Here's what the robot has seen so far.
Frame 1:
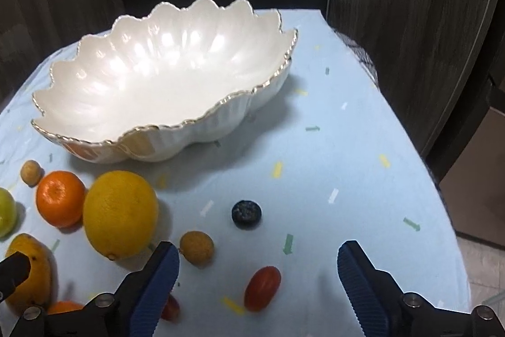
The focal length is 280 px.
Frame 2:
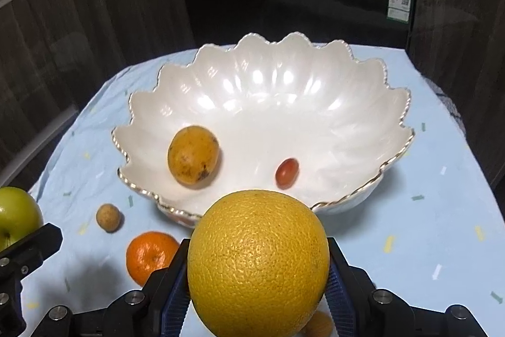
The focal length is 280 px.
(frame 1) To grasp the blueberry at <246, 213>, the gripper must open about 21 mm.
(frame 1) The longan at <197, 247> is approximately 24 mm in width.
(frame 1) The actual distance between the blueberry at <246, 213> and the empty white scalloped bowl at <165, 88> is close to 193 mm.
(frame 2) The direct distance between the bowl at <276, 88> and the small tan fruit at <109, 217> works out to 246 mm.
